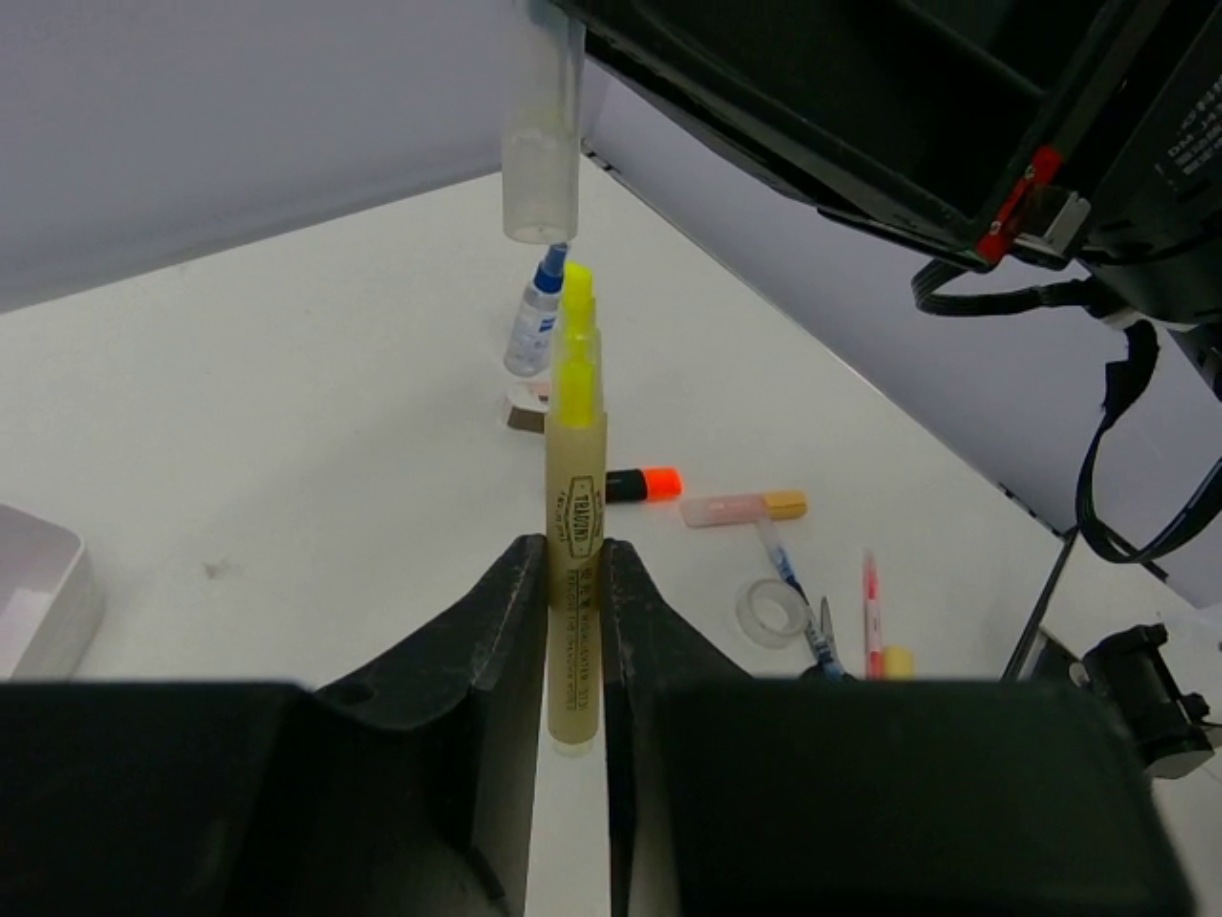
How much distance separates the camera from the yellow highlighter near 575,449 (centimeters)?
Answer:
12.7 centimeters
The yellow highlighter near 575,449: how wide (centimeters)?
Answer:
1.0 centimeters
